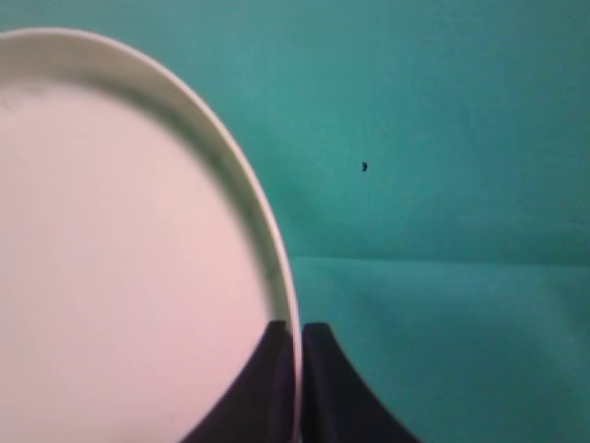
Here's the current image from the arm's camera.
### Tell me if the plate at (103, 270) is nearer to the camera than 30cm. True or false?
true

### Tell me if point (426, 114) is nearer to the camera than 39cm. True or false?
true

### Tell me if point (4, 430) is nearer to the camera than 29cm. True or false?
true

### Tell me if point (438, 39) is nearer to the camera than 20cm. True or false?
false

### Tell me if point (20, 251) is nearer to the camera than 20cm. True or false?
true

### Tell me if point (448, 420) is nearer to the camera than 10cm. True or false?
false

